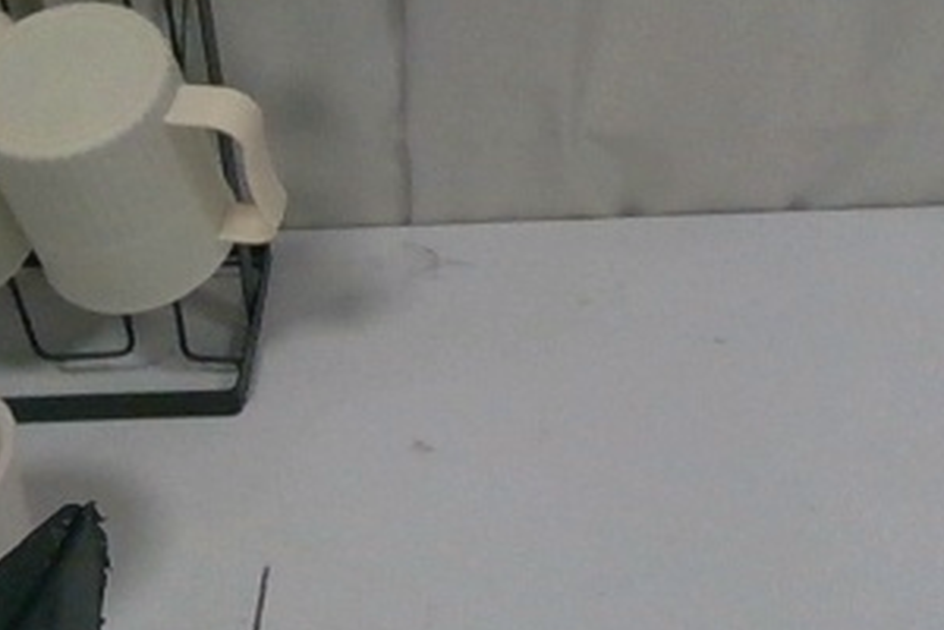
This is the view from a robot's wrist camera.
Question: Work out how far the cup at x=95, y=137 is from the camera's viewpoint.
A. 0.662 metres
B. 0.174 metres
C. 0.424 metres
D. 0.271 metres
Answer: C

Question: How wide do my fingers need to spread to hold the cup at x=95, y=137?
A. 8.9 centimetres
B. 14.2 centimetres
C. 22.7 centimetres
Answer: A

